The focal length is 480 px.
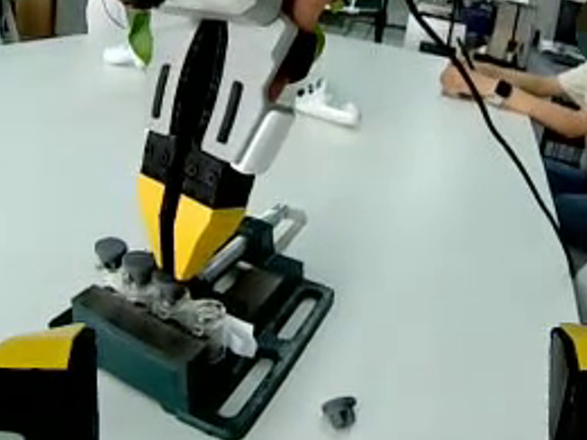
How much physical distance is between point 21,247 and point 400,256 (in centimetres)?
31.9

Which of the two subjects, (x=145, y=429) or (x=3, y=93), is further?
(x=3, y=93)

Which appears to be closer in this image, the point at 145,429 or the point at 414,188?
the point at 145,429

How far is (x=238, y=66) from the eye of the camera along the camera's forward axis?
192 mm

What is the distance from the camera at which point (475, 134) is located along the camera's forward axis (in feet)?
2.625

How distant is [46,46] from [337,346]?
1070 millimetres

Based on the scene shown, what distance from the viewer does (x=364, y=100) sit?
906 millimetres

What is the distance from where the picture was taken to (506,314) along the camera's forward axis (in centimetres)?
34.8

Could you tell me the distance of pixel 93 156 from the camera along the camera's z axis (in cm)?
50.3

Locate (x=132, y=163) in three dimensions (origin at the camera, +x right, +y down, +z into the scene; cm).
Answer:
(-17.9, -5.8, 50.5)

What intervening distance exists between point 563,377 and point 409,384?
0.665 ft

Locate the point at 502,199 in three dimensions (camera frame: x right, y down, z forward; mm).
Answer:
(259, -18, 554)

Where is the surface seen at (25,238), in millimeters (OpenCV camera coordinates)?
(-218, 24, 347)

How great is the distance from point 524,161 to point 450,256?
0.360 m

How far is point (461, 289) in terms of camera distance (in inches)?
14.75

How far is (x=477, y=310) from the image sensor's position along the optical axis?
353 millimetres

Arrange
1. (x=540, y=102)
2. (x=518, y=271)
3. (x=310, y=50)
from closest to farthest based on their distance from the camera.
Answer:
(x=310, y=50)
(x=518, y=271)
(x=540, y=102)

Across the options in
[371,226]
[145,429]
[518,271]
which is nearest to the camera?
[145,429]

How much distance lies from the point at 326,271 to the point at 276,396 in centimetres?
13.7

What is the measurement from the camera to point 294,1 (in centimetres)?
18.2

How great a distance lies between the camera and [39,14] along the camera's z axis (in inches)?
154.60

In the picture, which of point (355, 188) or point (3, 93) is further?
point (3, 93)

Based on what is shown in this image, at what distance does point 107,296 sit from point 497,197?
478 mm
